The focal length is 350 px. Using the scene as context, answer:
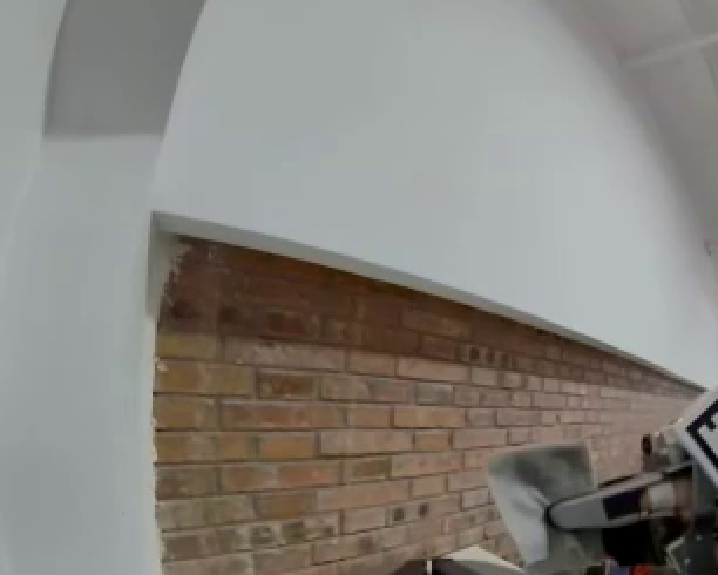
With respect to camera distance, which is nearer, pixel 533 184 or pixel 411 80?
pixel 411 80

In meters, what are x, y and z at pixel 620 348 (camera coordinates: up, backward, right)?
(-0.176, -1.096, 0.967)

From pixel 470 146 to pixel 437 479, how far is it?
2.604ft

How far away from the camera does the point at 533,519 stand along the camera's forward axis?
0.207 meters

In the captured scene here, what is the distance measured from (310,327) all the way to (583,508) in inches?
22.26

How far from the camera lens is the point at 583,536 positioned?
0.193 m

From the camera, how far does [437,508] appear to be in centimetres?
74.3

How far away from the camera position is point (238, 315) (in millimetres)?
631

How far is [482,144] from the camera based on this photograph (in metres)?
0.816

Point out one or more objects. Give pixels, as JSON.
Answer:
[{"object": "cloth", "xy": [536, 491]}]

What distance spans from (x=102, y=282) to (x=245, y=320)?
0.283 metres

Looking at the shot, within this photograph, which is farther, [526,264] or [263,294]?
[526,264]

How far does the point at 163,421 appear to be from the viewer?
0.531 m

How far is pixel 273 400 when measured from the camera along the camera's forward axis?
62.6 centimetres

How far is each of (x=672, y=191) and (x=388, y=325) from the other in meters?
2.335

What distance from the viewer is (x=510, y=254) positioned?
2.641 ft

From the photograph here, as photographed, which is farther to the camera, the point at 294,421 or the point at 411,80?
the point at 411,80

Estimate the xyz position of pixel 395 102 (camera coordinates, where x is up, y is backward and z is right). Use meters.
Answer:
(0.366, -0.700, 0.062)
